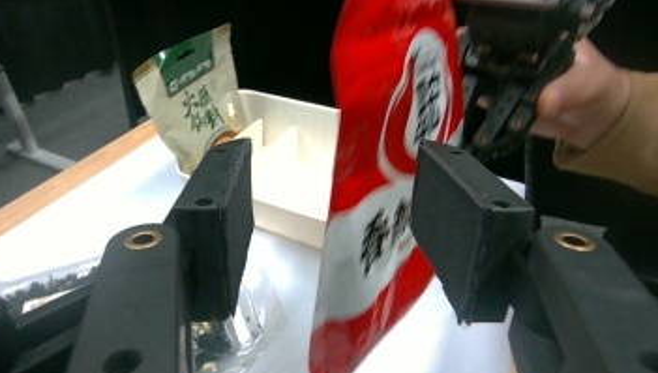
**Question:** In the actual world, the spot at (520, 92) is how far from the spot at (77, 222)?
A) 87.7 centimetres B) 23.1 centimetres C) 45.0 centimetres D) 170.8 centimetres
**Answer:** C)

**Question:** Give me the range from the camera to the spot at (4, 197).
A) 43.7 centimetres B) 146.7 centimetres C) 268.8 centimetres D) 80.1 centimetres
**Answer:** B)

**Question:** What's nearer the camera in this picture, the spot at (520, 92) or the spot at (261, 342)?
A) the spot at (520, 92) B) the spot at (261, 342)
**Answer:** A)

